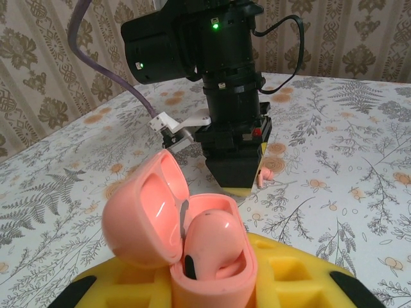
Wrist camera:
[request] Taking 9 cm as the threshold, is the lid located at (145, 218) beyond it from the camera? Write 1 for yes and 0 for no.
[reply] 0
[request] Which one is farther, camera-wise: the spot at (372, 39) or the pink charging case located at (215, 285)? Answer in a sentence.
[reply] Of the two, the spot at (372, 39) and the pink charging case located at (215, 285), the farther is the spot at (372, 39).
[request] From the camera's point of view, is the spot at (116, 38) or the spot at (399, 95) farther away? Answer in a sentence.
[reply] From the camera's viewpoint, the farther of the spot at (399, 95) and the spot at (116, 38) is the spot at (116, 38).
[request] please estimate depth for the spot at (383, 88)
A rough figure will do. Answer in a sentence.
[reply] The z-distance from the camera to the spot at (383, 88) is 50 cm.
